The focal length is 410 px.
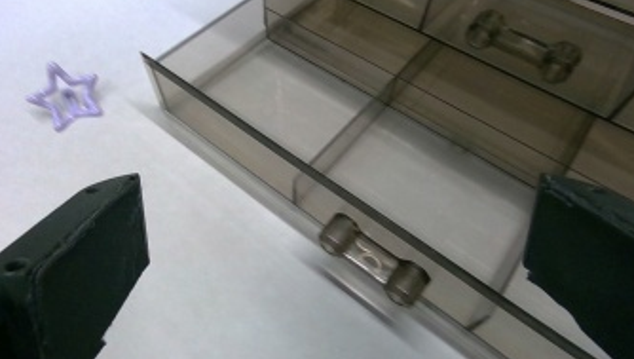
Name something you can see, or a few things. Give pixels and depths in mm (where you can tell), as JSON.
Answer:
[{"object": "small purple star-shaped clip", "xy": [67, 95], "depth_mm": 181}, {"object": "clear handle", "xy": [371, 259]}]

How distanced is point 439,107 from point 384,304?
0.299 ft

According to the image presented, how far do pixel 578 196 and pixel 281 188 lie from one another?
0.098 meters

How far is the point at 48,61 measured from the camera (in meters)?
0.193

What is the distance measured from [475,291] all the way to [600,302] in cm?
4.3

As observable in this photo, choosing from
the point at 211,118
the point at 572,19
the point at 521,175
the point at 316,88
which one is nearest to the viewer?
the point at 572,19

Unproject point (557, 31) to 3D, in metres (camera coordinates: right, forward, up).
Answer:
(0.075, 0.131, 0.047)

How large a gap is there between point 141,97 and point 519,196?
0.547 feet

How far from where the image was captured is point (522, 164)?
0.172 metres

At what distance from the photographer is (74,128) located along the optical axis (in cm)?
17.0

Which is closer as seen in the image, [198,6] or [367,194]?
[367,194]

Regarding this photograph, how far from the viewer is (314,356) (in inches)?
5.03

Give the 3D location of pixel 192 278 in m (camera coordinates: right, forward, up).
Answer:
(-0.042, 0.138, -0.033)

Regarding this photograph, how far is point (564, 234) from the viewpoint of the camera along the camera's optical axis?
79mm

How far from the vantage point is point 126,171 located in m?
0.160

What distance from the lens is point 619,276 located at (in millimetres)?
69

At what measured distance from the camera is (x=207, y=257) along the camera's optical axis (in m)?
0.143

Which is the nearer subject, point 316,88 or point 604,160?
point 604,160
